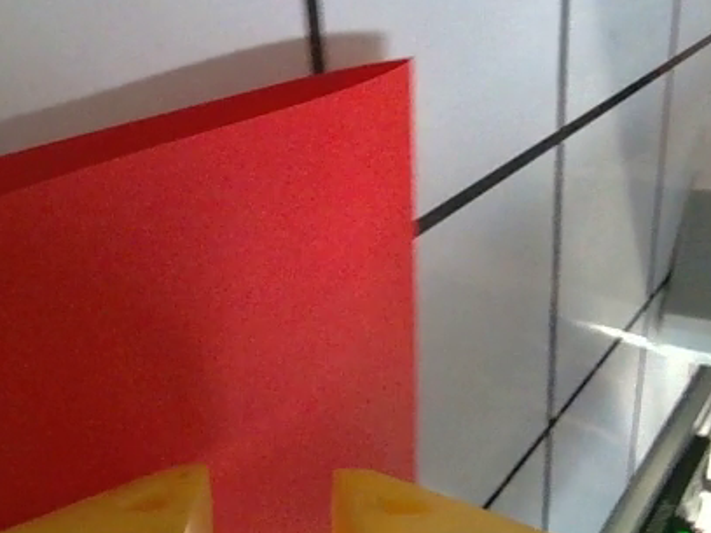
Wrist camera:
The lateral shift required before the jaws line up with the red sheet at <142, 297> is 1.7 centimeters to the left.
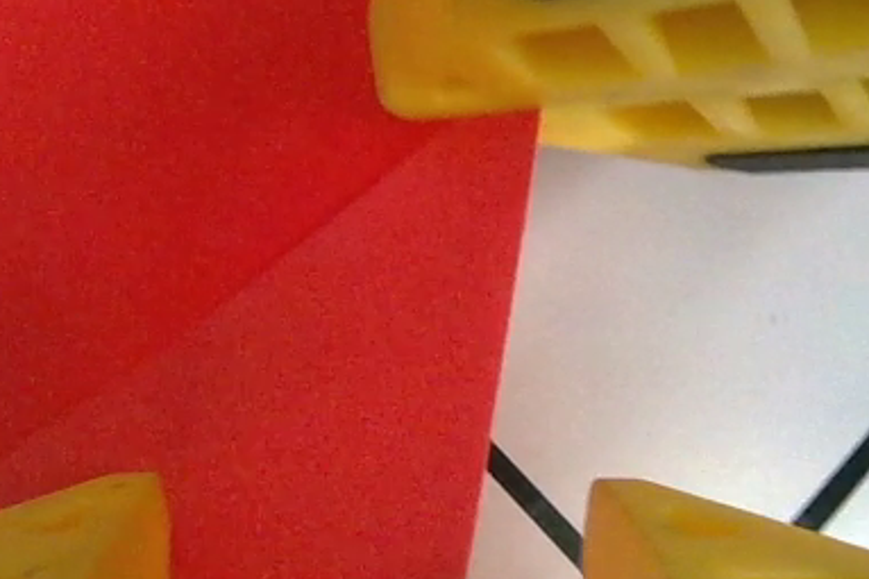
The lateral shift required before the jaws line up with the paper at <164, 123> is 3.5 centimeters to the left.
